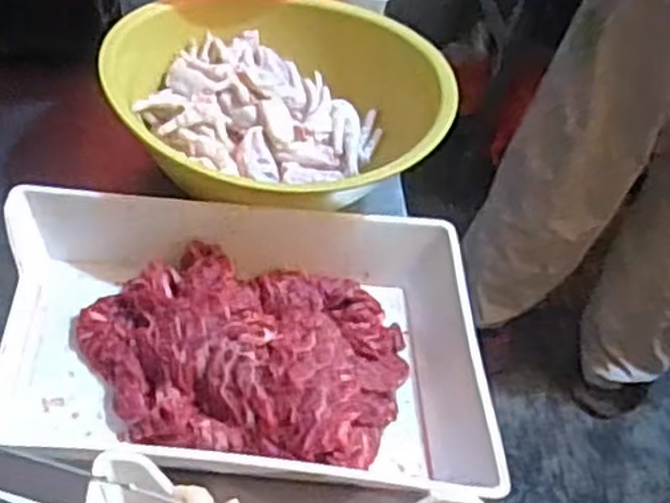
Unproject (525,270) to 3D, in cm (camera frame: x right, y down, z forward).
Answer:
(33.1, 3.4, 156.3)

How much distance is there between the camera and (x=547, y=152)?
1423mm

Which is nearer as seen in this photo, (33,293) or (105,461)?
(105,461)

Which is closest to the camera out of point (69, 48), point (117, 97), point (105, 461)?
point (105, 461)

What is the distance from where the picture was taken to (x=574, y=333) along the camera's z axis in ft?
5.742

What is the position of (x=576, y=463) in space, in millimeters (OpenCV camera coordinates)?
(435, 391, 1643)

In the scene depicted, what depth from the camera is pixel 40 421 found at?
59.5cm

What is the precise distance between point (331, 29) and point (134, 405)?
0.472 metres

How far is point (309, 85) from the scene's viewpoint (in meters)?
0.893

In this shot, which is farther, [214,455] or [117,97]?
[117,97]

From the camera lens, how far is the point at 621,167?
55.35 inches

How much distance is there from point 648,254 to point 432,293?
0.909 meters

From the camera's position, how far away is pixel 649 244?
152.9cm

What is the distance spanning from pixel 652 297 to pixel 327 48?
932 mm

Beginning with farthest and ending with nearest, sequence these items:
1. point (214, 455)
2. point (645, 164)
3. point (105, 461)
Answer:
point (645, 164)
point (214, 455)
point (105, 461)

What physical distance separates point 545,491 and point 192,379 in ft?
3.681

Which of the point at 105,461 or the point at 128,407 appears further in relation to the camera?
the point at 128,407

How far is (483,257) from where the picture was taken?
160.3 centimetres

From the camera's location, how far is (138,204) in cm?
71.0

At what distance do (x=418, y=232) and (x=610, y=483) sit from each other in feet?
3.567

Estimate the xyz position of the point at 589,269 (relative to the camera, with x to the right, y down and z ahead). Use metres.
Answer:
(0.484, 0.034, 1.729)

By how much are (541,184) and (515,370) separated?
462mm

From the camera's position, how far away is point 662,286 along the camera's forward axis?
156.5 cm
